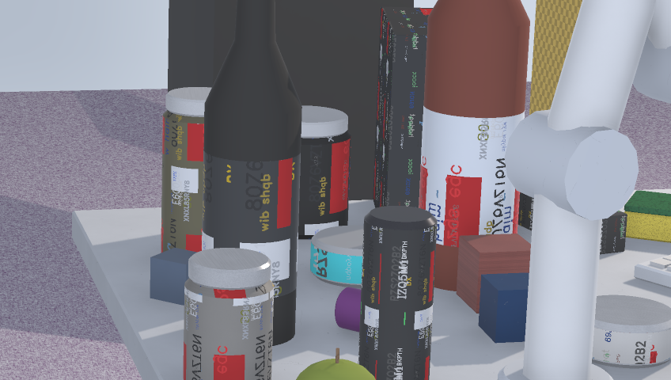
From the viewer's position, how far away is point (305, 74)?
3456mm

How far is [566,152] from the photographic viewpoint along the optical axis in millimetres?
1250

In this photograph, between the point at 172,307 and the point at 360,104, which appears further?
the point at 360,104

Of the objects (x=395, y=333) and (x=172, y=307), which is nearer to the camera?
(x=395, y=333)

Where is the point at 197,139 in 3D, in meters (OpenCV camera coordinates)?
(-0.120, -0.044, 1.628)

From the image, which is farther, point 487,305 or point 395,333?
point 487,305

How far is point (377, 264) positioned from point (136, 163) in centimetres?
369.1

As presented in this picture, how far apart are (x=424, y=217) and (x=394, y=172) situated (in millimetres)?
397

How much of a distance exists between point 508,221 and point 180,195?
0.288 m

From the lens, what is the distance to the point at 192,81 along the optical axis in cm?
359.5

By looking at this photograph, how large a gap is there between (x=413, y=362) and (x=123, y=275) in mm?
373

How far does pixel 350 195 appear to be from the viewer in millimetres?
3540

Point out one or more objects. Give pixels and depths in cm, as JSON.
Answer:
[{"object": "cube", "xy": [504, 306], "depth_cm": 149.0}, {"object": "can", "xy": [631, 332], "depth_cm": 143.8}]

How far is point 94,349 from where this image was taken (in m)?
3.549

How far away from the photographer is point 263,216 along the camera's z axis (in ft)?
4.722

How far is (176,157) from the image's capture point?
1638 millimetres

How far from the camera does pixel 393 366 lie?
1.357m

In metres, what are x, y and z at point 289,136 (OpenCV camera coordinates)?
(-0.036, -0.041, 1.436)
